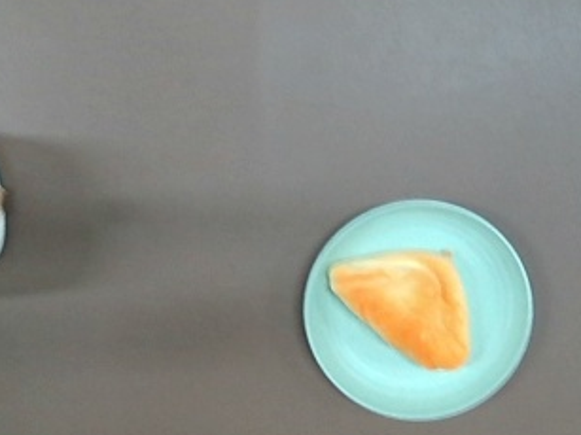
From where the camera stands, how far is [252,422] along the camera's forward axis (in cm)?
69.3

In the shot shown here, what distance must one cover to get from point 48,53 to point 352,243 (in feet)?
1.052

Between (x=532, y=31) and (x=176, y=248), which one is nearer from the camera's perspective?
(x=532, y=31)

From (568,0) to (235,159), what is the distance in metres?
0.319

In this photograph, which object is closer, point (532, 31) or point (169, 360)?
point (532, 31)

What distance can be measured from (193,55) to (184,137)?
72 mm

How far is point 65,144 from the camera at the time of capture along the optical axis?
0.666 metres

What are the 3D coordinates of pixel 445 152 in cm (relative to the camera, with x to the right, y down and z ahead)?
(13.7, -5.8, 64.3)

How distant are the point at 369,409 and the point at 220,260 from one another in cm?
19.9

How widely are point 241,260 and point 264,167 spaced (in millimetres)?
88

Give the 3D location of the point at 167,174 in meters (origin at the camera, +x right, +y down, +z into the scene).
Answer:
(-0.111, -0.038, 0.664)

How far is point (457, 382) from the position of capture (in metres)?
0.661

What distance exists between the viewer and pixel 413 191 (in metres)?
0.650

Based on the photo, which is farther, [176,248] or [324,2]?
[176,248]

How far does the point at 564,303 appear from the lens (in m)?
0.656

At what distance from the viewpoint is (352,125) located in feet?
2.118

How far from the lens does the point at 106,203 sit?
671mm

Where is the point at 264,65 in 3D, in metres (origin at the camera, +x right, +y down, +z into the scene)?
(-0.023, -0.134, 0.643)

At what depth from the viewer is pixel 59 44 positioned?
0.652m

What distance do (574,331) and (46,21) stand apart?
55.2cm

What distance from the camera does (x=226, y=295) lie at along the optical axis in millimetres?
676
